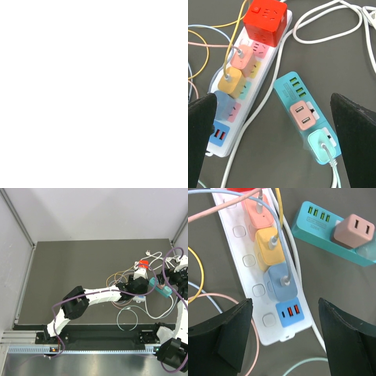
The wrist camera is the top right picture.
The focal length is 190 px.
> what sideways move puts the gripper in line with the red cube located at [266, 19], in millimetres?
Roughly 15 mm left for the red cube located at [266, 19].
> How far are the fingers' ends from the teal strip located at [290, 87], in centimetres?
I estimate 19.3 cm.
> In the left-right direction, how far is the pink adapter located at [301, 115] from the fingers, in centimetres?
Around 3.8 cm right.
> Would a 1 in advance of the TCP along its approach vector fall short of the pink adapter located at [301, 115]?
Yep.
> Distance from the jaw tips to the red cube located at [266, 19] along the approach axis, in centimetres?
Still 19.0 cm.
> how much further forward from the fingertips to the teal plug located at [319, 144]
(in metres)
About 0.015 m along the axis.
